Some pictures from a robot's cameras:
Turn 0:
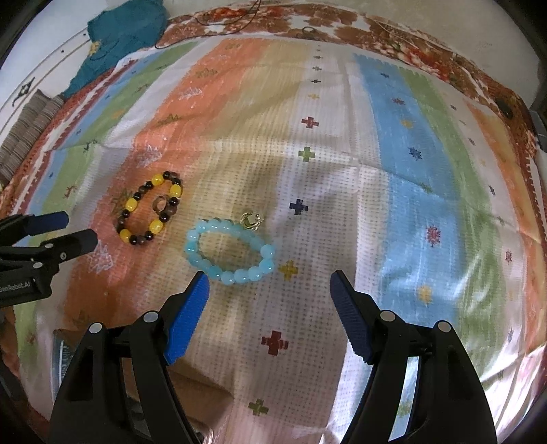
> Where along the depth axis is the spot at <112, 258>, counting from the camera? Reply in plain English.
Depth: 16.5 centimetres.
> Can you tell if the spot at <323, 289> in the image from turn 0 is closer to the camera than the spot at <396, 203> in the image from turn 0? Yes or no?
Yes
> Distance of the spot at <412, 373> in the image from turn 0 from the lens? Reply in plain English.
11.8 centimetres, roughly.
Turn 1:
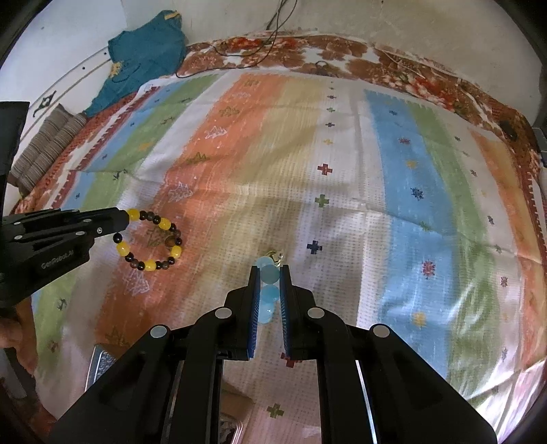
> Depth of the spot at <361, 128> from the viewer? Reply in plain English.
31.7 centimetres.
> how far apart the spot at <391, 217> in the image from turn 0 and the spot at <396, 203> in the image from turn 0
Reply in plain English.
Close to 1.7 centimetres.
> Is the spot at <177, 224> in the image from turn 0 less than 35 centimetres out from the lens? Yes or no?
Yes
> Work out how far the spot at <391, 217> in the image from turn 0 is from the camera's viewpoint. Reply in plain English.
Depth: 17.3 centimetres.
